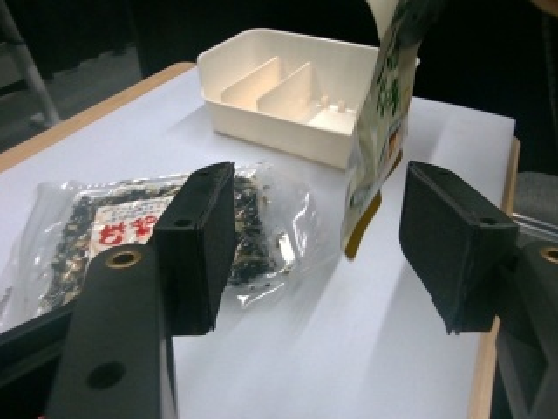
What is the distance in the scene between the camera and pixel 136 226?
341mm

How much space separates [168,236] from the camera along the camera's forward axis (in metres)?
0.076

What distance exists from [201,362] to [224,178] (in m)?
0.203

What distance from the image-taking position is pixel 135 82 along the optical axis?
2200 mm

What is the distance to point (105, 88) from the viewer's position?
2.155 metres

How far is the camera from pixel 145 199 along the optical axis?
14.61 inches

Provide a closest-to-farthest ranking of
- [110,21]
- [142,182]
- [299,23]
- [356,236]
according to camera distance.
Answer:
[356,236] → [142,182] → [299,23] → [110,21]

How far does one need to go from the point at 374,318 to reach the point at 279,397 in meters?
0.091

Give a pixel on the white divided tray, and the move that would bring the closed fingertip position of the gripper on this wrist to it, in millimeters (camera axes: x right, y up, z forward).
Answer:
(293,86), offset (9, 152, 374)

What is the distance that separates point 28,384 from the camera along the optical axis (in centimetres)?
6.4

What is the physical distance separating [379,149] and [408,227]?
5.14 inches

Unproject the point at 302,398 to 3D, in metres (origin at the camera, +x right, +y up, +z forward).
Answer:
(0.015, -0.122, 0.243)

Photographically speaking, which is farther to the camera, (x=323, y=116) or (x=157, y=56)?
(x=157, y=56)

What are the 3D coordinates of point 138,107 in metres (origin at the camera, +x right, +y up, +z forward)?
(-0.200, 0.146, 0.550)

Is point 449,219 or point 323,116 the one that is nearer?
point 449,219

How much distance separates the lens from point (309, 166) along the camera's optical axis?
43.1 centimetres

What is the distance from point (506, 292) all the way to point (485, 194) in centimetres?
36.0

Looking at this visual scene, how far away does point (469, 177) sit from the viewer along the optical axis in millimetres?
410
